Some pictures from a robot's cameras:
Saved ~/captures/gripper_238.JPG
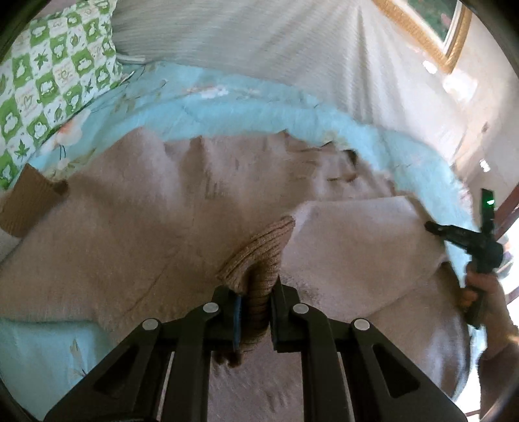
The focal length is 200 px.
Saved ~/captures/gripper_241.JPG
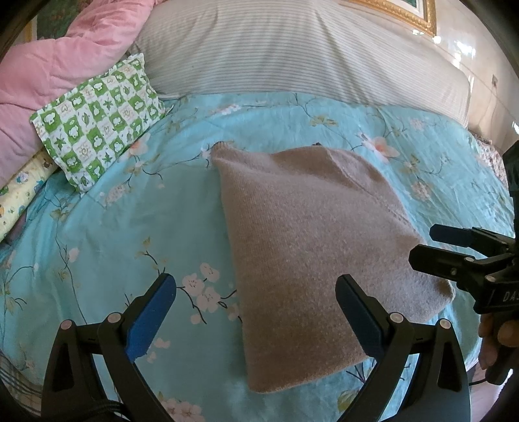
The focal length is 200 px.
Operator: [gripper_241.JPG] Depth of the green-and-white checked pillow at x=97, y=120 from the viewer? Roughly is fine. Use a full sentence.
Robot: The green-and-white checked pillow at x=97, y=120 lies at roughly 0.27 m from the camera.
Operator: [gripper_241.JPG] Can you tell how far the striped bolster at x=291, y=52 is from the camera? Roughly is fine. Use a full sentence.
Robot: Measured from the camera, the striped bolster at x=291, y=52 is 0.40 m away.
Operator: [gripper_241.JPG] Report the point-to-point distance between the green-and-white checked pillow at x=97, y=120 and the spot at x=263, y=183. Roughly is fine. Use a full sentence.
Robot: In the real scene, the green-and-white checked pillow at x=97, y=120 and the spot at x=263, y=183 are separated by 0.37 m, point to point.
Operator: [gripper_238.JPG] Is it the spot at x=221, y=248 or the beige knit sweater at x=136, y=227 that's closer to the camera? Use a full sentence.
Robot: The spot at x=221, y=248 and the beige knit sweater at x=136, y=227 differ in depth, and the closer of them is the beige knit sweater at x=136, y=227.
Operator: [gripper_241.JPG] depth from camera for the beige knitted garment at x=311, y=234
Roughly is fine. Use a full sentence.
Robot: The depth at the beige knitted garment at x=311, y=234 is 0.16 m.
